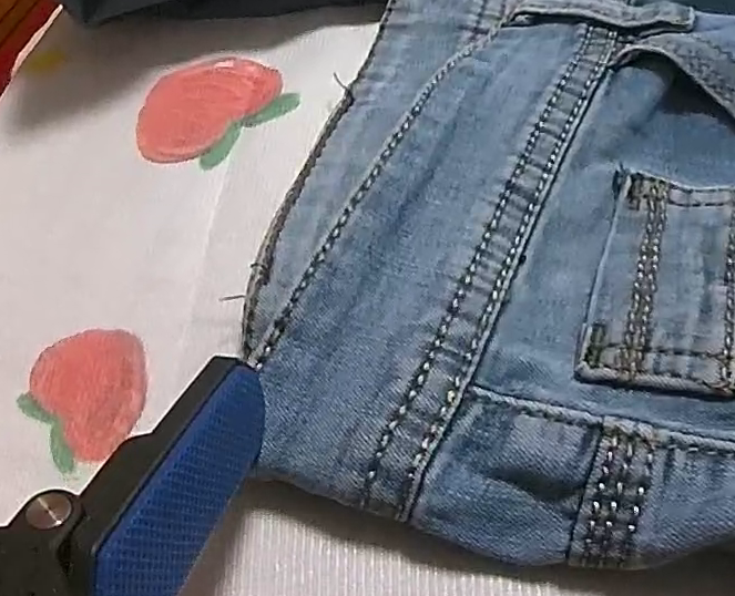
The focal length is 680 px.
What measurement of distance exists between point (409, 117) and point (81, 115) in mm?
111

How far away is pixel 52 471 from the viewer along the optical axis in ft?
0.446

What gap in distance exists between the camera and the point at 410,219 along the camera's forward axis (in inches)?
5.94

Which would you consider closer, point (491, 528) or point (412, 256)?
point (491, 528)

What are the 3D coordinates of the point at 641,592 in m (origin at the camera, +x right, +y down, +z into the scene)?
(0.046, 0.055, 0.110)

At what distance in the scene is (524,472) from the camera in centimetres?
11.9

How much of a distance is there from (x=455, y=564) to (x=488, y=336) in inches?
1.79

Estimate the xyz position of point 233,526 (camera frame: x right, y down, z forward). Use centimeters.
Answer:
(-2.8, 4.5, 12.9)

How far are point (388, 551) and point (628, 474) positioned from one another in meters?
0.046

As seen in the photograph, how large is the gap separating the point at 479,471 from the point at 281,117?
116 mm

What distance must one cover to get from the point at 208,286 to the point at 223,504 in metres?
0.064

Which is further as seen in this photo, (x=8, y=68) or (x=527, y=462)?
(x=8, y=68)

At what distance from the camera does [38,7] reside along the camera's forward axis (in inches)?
30.12

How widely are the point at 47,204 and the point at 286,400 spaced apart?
0.332 ft

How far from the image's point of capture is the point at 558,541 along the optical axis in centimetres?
11.4

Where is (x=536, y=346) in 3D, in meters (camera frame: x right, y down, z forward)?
(0.033, 0.010, 0.134)

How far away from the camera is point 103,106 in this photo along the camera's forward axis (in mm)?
203

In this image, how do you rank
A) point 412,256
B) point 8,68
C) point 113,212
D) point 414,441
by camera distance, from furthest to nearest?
point 8,68
point 113,212
point 412,256
point 414,441

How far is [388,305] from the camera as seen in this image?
14.0 centimetres

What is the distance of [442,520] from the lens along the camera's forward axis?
12.0 cm

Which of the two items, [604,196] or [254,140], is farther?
[254,140]

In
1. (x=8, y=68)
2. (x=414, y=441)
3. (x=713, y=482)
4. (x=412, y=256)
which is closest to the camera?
(x=713, y=482)

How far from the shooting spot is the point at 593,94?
0.546 ft
